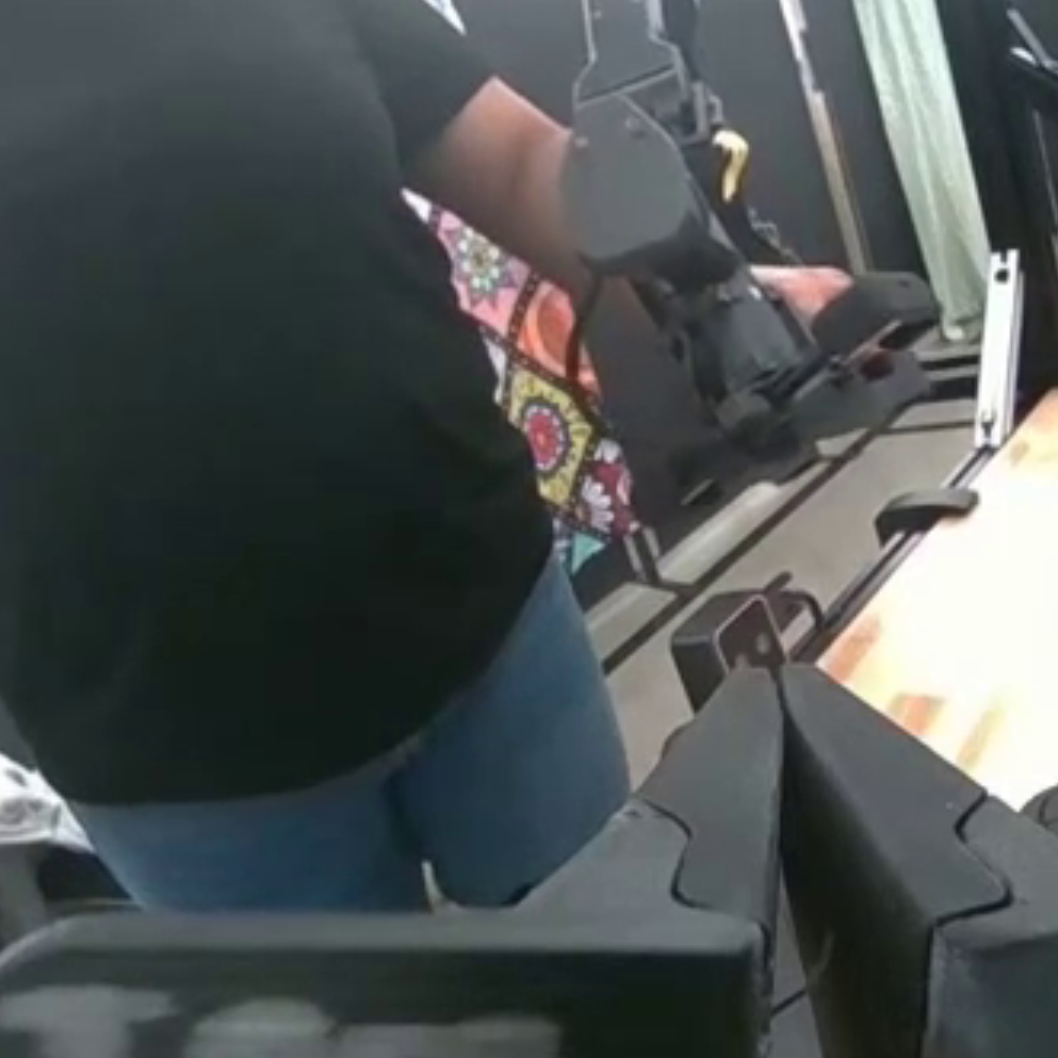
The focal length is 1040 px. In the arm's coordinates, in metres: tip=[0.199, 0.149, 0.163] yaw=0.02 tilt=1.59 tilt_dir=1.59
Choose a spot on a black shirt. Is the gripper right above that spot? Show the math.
Black shirt: at (132, 359)
Spot straight below the gripper: below the image
Offset right in the image ≈ -0.251 m
Offset up in the image ≈ 0.358 m
Image right, in the arm's axes = (cos(yaw), sin(yaw)) = (cos(0.02), sin(0.02)) = (1.000, 0.020)
Image up, in the arm's axes = (-sin(yaw), cos(yaw)) = (-0.020, 1.000)
Move = offset right · image right + offset up · image up = -0.251 · (1.000, 0.020) + 0.358 · (-0.020, 1.000) = (-0.258, 0.353) m
Target = tip + move = (0.199, 0.149) + (-0.258, 0.353) = (-0.059, 0.502) m
Distance to move = √((-0.258)² + 0.353²) = 0.437 m
Lined up (within 0.02 m)? 0.437 ≥ 0.02, so no
